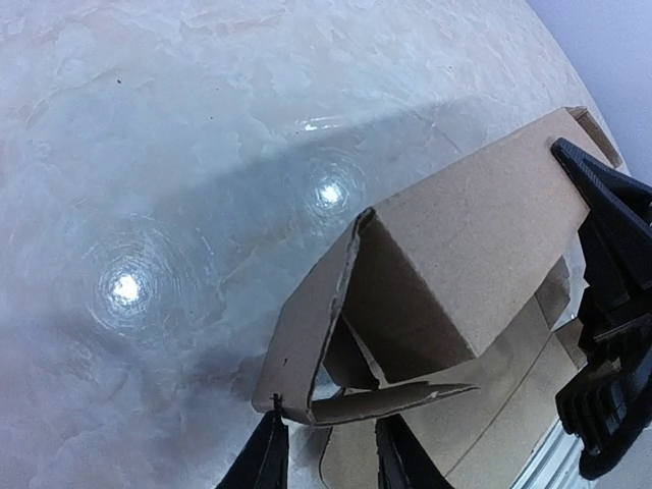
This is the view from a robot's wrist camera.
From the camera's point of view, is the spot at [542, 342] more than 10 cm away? yes
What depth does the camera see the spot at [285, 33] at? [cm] Roughly 21.7 cm from the viewpoint.
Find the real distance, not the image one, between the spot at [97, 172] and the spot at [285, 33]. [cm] That's roughly 15.5 cm.
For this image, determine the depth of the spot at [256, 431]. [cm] Somewhere near 7.9 cm.
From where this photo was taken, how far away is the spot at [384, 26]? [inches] 10.4 in.
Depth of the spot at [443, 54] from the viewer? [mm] Somewhere near 289 mm.
